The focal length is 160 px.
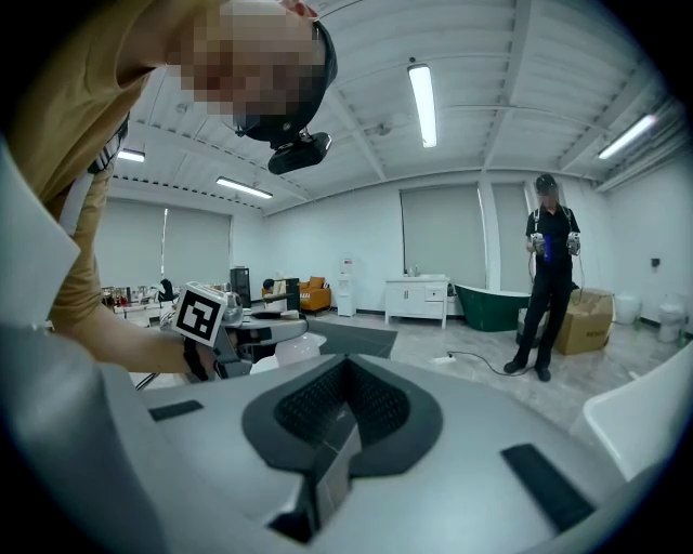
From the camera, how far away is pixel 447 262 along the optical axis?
2.667 meters

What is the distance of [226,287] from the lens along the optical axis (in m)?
3.681

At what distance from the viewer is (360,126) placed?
1.637 m

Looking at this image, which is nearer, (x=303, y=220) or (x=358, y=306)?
(x=358, y=306)

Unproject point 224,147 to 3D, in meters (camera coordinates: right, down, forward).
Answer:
(-1.770, -1.898, 1.730)

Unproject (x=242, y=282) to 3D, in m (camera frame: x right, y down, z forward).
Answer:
(-2.581, 0.196, 3.757)

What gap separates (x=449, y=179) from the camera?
2.448 m

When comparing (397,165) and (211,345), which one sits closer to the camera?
(211,345)

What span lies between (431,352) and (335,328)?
1.578 metres

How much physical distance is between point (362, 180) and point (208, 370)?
353.7 centimetres

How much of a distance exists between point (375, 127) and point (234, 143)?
1.980m

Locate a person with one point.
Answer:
(551,277)

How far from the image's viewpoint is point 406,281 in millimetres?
2449

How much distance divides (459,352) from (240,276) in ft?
14.940

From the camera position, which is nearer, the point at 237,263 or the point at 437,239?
the point at 437,239

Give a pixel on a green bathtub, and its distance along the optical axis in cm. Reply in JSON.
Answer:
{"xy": [492, 304], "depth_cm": 174.4}

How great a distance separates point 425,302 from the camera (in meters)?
2.338

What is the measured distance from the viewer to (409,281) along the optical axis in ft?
7.964

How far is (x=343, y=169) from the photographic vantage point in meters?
2.750
